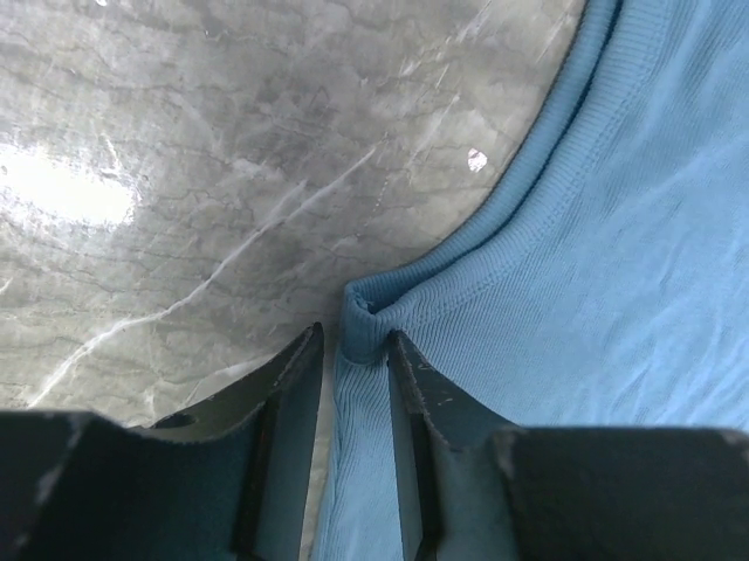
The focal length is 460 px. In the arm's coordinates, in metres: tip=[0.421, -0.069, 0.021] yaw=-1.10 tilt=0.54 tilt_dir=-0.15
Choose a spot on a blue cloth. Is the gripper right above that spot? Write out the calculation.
Blue cloth: at (586, 303)
Going straight down, the gripper lands at: (353, 335)
Error right in the image ≈ 0.099 m
Error up in the image ≈ -0.007 m (measured in the arm's xy plane; from this camera angle, the point appears above the landing spot)
Image right, in the arm's axes = (cos(yaw), sin(yaw)) = (cos(-1.10), sin(-1.10)) = (0.454, -0.891)
Image up, in the arm's axes = (-sin(yaw), cos(yaw)) = (0.891, 0.454)
Move = error right × image right + error up × image up = 0.099 × (0.454, -0.891) + (-0.007) × (0.891, 0.454) = (0.039, -0.091) m
Goal = tip + move = (0.421, -0.069) + (0.039, -0.091) = (0.460, -0.160) m
Distance to move = √(0.039² + (-0.091)²) = 0.099 m
Lined up (within 0.02 m)? 0.099 ≥ 0.02, so no
